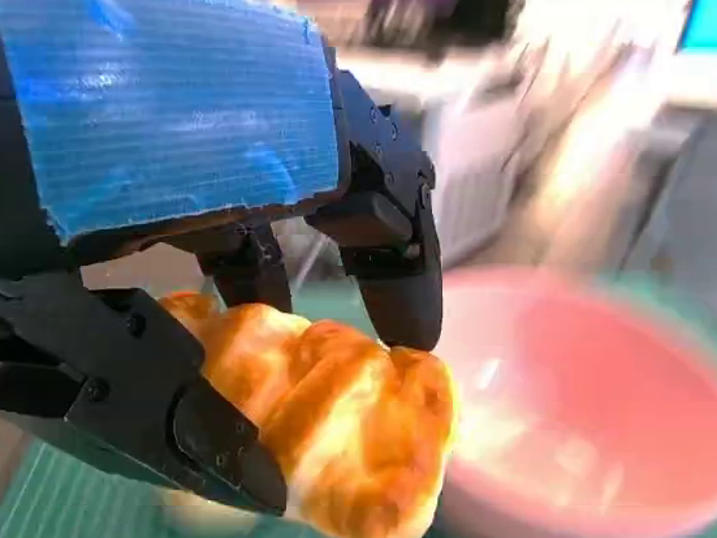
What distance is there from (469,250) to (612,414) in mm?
1518

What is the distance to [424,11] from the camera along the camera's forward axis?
1.457 m

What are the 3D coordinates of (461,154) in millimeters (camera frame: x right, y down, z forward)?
(303, -339, 1532)

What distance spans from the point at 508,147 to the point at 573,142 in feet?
2.863

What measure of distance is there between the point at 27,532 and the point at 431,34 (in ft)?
4.936

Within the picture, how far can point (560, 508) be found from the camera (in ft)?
0.683

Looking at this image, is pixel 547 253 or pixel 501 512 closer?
pixel 501 512

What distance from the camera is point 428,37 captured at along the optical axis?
145.8 cm

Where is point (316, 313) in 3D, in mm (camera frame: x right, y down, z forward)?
(-39, 42, 477)

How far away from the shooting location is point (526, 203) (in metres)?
2.182

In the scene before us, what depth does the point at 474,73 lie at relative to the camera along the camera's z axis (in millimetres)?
1408

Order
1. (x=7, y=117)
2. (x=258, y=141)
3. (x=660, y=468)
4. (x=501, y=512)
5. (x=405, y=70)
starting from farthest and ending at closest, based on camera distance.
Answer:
(x=405, y=70) > (x=660, y=468) > (x=501, y=512) > (x=258, y=141) > (x=7, y=117)

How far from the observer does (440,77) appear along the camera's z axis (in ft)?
4.228

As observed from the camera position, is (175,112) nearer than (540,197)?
Yes

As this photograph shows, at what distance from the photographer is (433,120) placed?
1.374 meters

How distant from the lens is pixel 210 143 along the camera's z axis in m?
0.065

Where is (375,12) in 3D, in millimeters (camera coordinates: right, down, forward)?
(49, -755, 1514)

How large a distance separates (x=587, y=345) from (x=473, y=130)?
4.174ft

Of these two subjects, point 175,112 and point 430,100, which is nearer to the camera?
point 175,112

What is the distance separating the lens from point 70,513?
28.2cm

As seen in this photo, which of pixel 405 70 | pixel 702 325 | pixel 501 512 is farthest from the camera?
pixel 405 70

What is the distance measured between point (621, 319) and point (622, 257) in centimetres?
82.2

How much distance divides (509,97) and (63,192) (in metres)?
1.748
